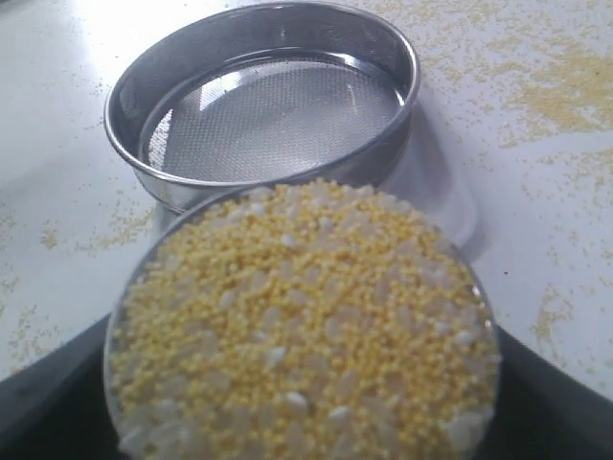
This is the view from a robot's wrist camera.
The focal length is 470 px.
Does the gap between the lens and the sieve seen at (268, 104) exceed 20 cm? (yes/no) yes
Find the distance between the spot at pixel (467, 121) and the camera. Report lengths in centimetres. 33.7 cm
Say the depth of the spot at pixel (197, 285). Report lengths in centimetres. 8.0 cm
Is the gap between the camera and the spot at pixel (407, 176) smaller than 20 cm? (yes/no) no
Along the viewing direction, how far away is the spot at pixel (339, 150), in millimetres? 337 mm
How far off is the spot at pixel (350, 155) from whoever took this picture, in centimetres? 25.5 cm
